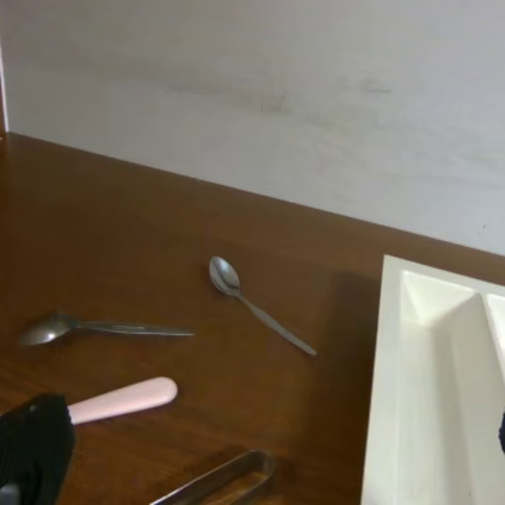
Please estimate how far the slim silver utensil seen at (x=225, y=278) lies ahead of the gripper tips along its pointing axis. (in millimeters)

about 312 mm

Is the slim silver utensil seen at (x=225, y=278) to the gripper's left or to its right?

left

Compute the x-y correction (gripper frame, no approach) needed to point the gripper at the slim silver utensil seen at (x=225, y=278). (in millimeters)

left 63 mm, then down 142 mm

